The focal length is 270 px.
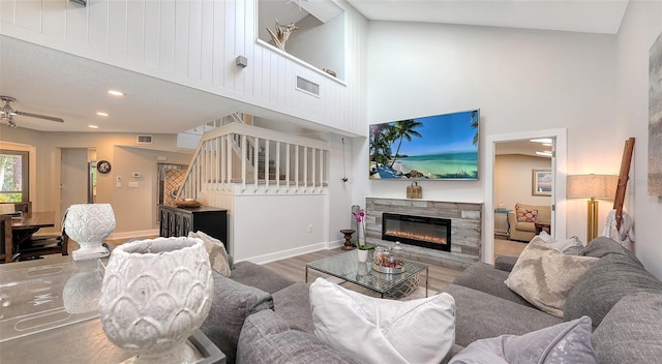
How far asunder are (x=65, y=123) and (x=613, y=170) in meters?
7.88

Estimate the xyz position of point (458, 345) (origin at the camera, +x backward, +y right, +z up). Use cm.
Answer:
(-126, 61, -78)

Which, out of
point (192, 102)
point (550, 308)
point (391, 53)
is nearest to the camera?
point (550, 308)

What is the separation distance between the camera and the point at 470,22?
12.7 feet

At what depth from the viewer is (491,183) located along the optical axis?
387 centimetres

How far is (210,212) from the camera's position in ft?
11.8

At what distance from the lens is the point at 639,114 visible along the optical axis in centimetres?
209

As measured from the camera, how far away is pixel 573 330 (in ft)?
2.35

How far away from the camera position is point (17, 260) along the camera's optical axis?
2598mm

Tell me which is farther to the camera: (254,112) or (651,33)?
(254,112)

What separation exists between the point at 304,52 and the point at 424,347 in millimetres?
6074

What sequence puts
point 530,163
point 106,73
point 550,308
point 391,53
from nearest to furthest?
1. point 550,308
2. point 106,73
3. point 391,53
4. point 530,163

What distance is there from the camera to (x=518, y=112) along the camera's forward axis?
370cm

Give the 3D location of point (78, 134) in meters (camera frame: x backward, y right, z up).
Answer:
(-5.54, -5.25, 0.98)

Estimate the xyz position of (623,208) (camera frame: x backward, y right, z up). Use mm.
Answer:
(-2502, 2741, -247)

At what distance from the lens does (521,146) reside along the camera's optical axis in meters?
5.71

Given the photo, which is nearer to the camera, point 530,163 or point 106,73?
point 106,73

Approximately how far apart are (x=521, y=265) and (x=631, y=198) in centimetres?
139

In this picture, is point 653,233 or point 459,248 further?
point 459,248

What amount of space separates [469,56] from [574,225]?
9.02 ft

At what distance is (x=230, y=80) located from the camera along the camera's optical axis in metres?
3.12

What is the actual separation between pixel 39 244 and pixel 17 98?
1.72 m

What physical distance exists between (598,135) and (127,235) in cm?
829
